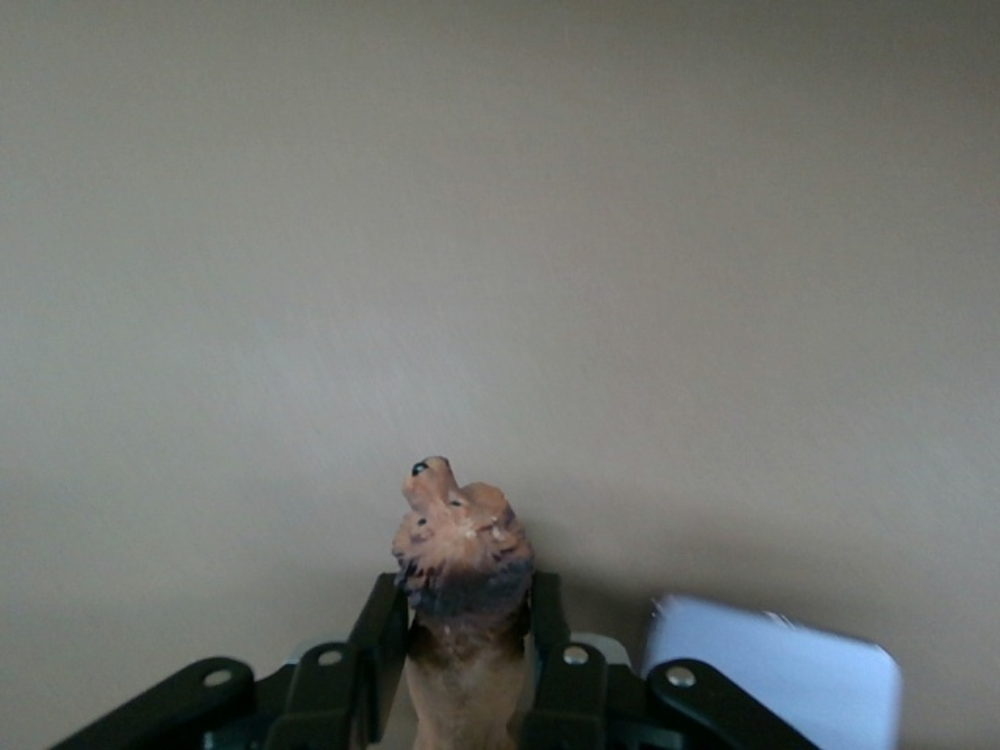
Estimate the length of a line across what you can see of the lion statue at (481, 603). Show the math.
Actual size: about 2.8 cm
Endpoints: (408, 603), (525, 603)
Apparent size = 525 - 408 = 117 px
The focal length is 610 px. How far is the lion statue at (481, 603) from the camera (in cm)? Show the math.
Depth = focal length * actual size / apparent size = 610 * 2.8 / 117 = 14.6 cm
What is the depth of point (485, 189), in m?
0.230
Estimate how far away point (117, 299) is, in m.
0.218
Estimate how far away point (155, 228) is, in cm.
22.3
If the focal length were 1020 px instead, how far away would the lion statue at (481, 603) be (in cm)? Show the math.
Depth = focal length * actual size / apparent size = 1020 * 2.8 / 117 = 24.4 cm
